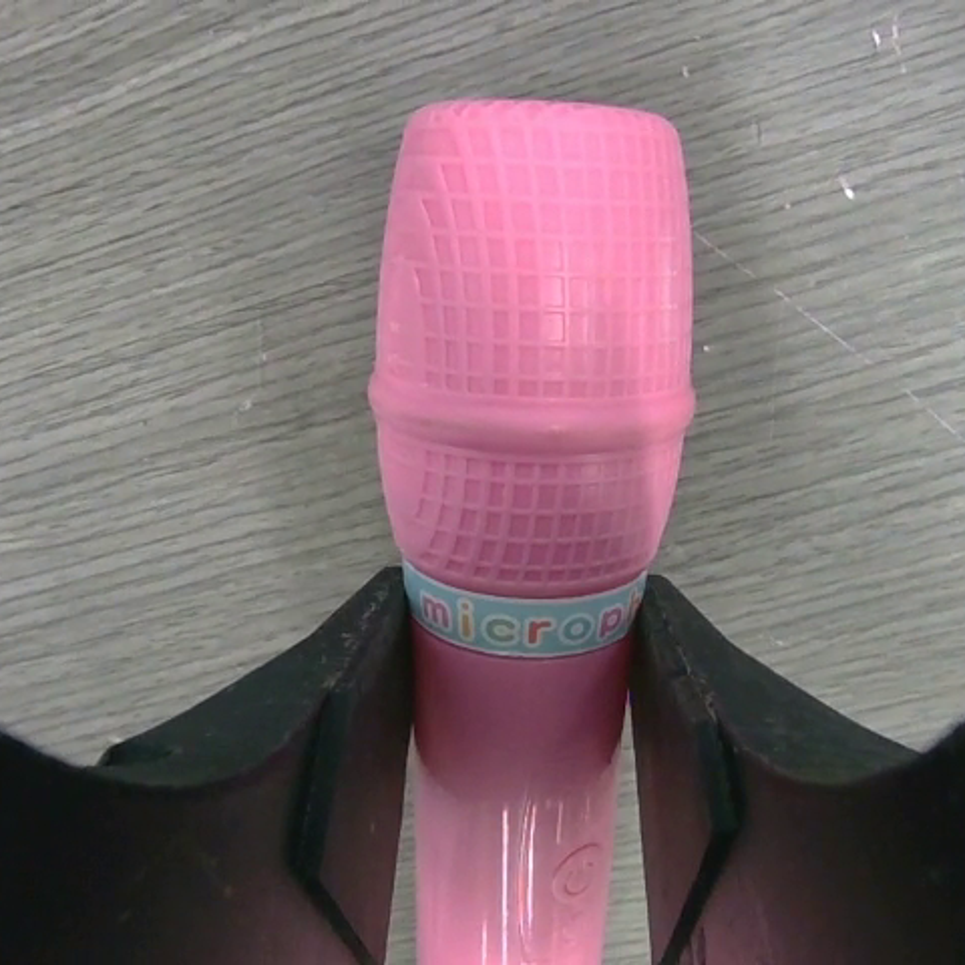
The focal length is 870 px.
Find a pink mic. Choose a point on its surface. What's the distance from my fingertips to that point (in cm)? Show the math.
Where the fingertips would meet: at (517, 592), depth ≈ 14.9 cm
Pink mic: at (529, 393), depth ≈ 10.3 cm
Ahead = object depth - fingertip depth = 10.3 - 14.9 = -4.6 cm
Right of the fingertips ≈ 0.2 cm
Down from the fingertips ≈ -2.9 cm
Total distance = sqrt(ahead^2 + right^2 + down^2) = sqrt((-4.6)^2 + 0.2^2 + (-2.9)^2) = 5.4 cm
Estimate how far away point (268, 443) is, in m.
0.156
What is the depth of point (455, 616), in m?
0.117
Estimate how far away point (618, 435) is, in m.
0.107
